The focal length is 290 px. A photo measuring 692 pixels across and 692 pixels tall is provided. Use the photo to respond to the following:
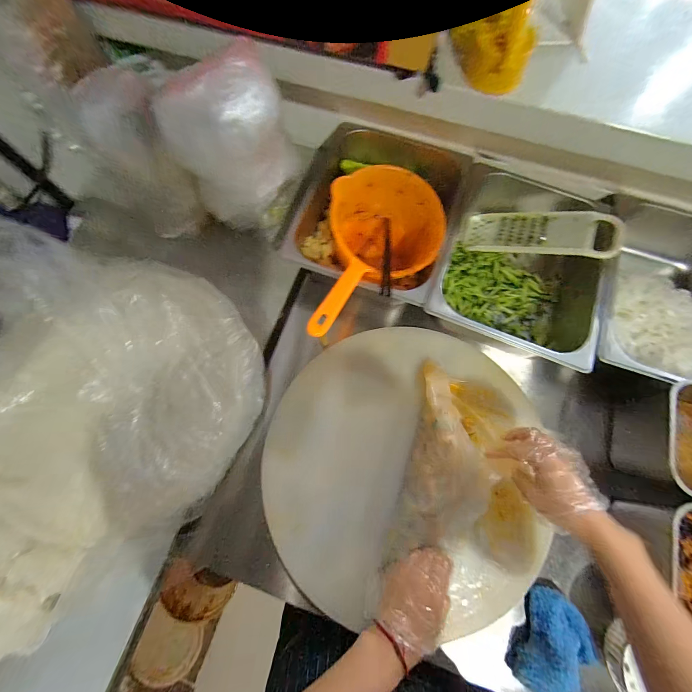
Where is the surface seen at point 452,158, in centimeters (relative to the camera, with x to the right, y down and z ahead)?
(20.3, -35.7, 55.5)

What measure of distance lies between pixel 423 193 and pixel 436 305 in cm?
19.8

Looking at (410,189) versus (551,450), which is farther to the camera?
(410,189)

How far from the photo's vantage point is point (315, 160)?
587mm

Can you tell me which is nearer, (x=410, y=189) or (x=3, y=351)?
(x=3, y=351)

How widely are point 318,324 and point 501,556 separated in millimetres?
445

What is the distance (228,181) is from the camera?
45.2cm

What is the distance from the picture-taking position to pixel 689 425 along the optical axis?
1.487 ft

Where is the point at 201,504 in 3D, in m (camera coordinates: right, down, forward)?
(-0.208, 0.229, 0.419)

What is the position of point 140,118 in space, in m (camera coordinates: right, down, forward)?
(-0.295, -0.326, 0.418)

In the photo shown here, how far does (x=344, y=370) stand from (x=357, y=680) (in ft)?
1.23

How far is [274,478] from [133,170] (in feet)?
1.77

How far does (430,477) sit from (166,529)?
1.199ft

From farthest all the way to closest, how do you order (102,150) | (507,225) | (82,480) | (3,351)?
1. (507,225)
2. (102,150)
3. (82,480)
4. (3,351)

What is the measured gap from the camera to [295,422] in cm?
48.4

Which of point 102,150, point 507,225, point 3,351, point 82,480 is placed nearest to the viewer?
point 3,351

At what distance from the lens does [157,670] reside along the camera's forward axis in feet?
2.73

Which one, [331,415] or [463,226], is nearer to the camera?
[331,415]

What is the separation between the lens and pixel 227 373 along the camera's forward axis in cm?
45.3

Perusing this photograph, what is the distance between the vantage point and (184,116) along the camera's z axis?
36.9 centimetres

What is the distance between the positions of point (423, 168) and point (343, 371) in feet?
1.44

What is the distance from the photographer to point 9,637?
0.35 metres

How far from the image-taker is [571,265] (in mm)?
549
